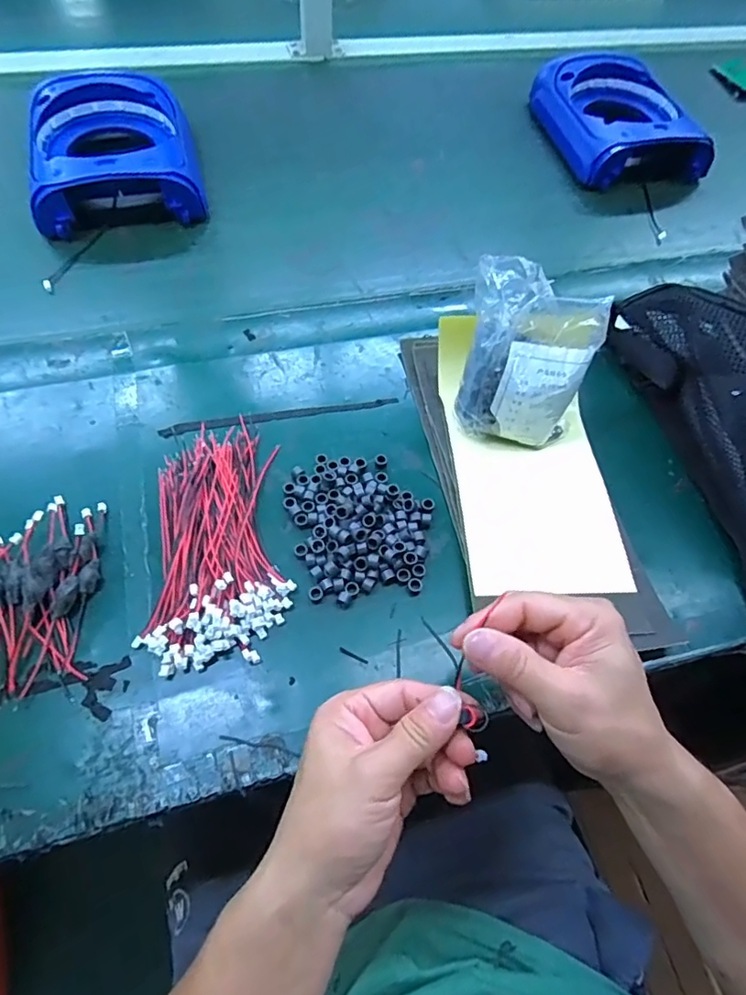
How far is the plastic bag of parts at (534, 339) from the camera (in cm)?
42.9
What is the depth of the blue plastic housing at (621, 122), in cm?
73.4
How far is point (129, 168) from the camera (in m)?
0.569
